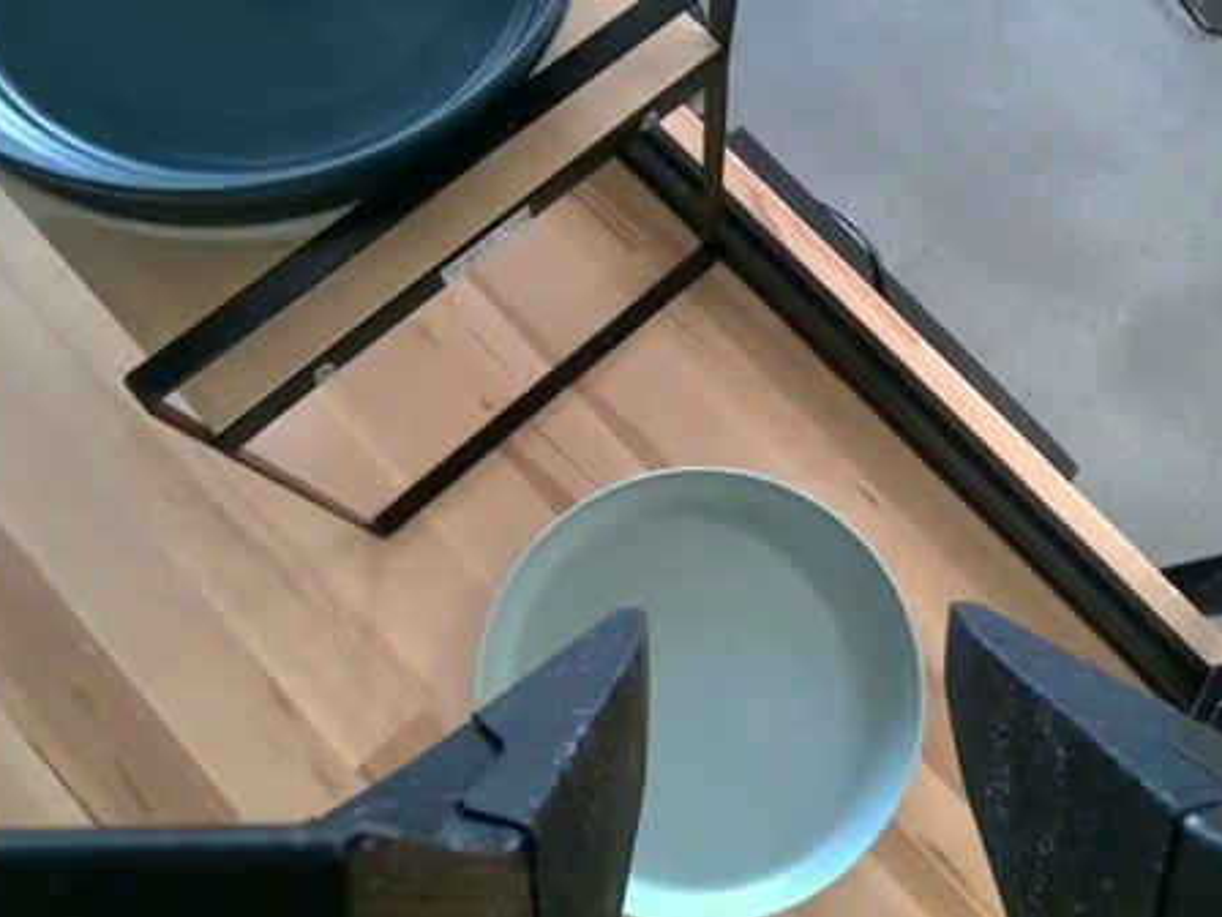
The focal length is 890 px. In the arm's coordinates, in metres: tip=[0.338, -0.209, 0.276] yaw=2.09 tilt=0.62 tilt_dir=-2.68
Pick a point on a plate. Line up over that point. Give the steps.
Plate: at (786, 659)
Going straight down, the gripper lands at: (720, 707)
Error right in the image: about 0.029 m
Error up in the image: about 0.021 m
Image right, in the arm's axes = (cos(yaw), sin(yaw)) = (cos(2.09), sin(2.09)) = (-0.496, 0.868)
Image up, in the arm's axes = (-sin(yaw), cos(yaw)) = (-0.868, -0.496)
Move = error right * image right + error up * image up = 0.029 * (-0.496, 0.868) + 0.021 * (-0.868, -0.496) = (-0.033, 0.015) m
Target = tip + move = (0.338, -0.209) + (-0.033, 0.015) = (0.305, -0.194) m
Length of the move = sqrt((-0.033)^2 + 0.015^2) = 0.036 m
Lined up before the move (within 0.02 m)? 0.036 >= 0.02, so no
